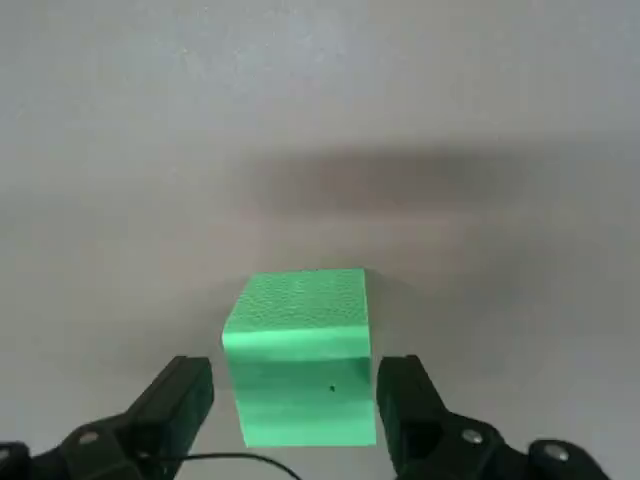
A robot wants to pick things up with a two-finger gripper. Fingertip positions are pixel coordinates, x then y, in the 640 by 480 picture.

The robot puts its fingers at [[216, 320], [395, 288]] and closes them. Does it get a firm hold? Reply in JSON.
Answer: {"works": true}

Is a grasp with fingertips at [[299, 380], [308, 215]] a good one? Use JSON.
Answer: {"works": false, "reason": "finger_hits_object"}

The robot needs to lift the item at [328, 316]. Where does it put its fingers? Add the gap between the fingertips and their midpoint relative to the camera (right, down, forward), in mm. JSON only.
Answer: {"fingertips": [[230, 273], [396, 359]], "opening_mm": 90, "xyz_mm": [-3, 35, 184]}

